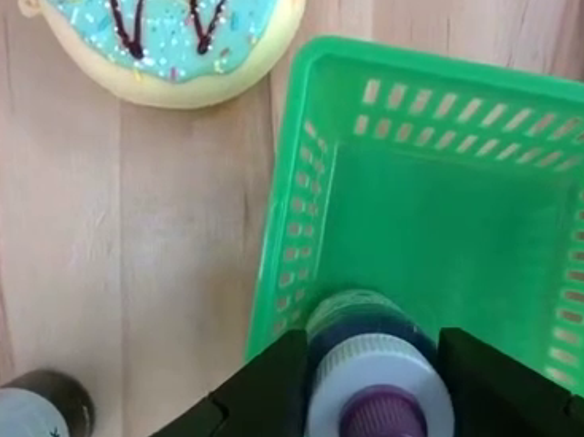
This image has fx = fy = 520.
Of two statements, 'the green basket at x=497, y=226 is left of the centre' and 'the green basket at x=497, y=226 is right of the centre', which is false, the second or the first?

The first.

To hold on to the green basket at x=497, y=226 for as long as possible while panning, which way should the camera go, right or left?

Right.

